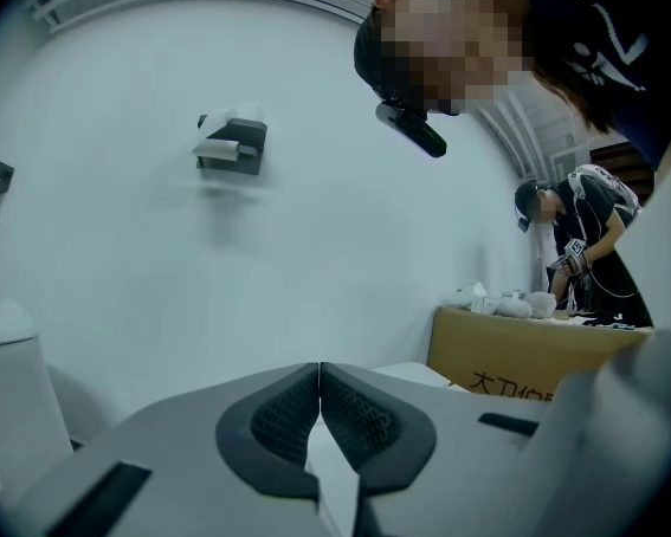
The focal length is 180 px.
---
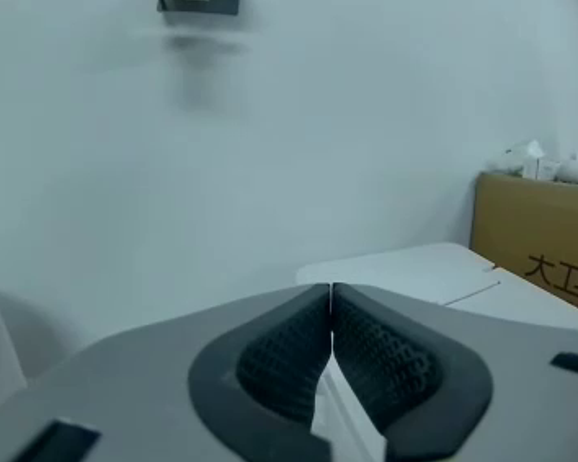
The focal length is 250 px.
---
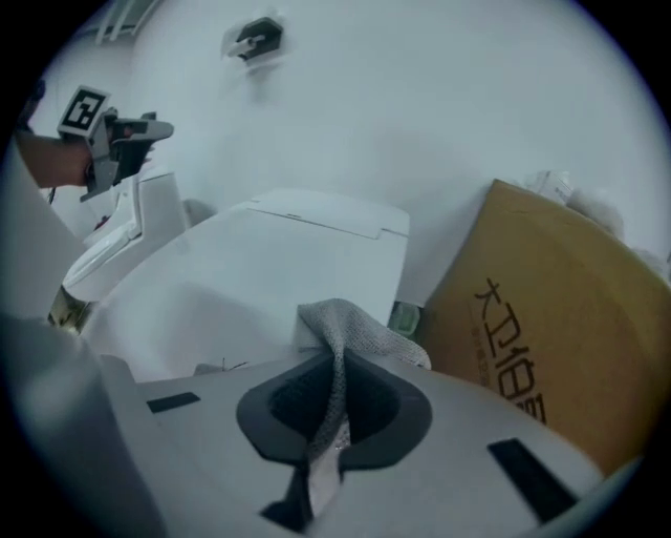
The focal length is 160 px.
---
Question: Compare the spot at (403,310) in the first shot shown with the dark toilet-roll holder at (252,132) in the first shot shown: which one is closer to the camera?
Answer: dark toilet-roll holder at (252,132) in the first shot shown

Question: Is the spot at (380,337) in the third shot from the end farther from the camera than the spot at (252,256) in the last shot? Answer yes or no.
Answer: Yes

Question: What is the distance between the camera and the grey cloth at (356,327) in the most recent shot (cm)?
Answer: 11.0

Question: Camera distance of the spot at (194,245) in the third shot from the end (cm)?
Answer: 37.3

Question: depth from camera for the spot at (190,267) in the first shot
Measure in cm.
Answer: 36.8

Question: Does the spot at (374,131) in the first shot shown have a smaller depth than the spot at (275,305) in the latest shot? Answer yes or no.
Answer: No

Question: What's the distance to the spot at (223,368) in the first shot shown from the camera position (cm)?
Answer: 38.5

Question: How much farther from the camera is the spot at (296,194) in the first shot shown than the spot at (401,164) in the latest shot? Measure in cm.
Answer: 8.5

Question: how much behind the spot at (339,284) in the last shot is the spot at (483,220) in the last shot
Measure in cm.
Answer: 18.4

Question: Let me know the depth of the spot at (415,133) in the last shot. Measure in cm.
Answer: 33.4

